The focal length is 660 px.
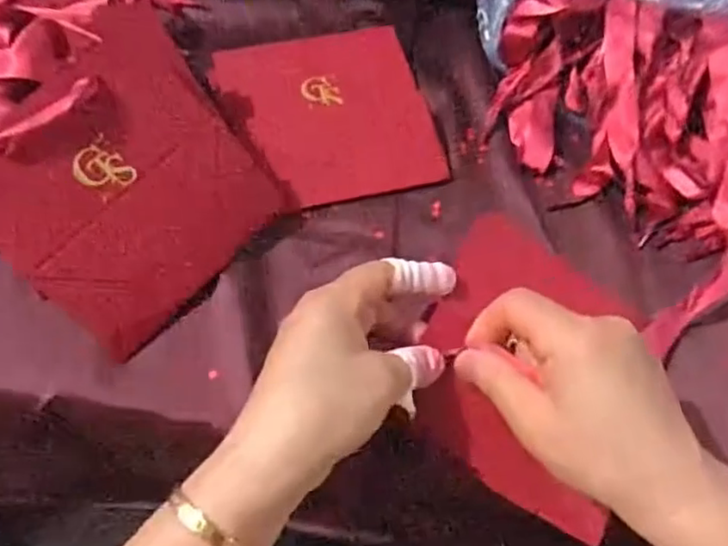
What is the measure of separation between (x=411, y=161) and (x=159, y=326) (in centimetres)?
20.9

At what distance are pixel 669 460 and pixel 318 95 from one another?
13.18 inches

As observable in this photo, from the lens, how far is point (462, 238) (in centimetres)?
44.4

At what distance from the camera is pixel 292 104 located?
475 mm

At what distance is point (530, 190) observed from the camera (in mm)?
461

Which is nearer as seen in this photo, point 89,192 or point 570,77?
point 89,192

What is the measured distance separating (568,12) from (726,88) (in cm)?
12.0

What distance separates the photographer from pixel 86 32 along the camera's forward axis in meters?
0.387

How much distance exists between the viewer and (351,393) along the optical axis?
28.4cm

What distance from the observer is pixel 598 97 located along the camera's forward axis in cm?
47.8

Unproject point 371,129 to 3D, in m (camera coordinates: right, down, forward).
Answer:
(0.005, -0.105, 0.478)

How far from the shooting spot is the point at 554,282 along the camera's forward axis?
1.416ft

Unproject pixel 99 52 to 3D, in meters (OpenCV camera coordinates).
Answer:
(-0.154, -0.128, 0.382)

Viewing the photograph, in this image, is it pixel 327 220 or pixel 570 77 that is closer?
pixel 327 220

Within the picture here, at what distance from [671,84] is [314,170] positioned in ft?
0.852

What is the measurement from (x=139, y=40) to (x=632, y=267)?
0.343 m

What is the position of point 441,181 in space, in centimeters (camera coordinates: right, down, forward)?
(5.5, -6.5, 46.7)

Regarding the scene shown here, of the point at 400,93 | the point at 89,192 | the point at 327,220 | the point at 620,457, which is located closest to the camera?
the point at 620,457

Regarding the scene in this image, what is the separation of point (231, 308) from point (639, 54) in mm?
331

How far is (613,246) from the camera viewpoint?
1.442 ft

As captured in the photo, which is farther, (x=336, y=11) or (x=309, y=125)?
(x=336, y=11)

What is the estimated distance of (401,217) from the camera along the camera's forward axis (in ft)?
1.483

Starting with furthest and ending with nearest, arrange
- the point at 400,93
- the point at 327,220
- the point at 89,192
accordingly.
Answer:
the point at 400,93 > the point at 327,220 > the point at 89,192
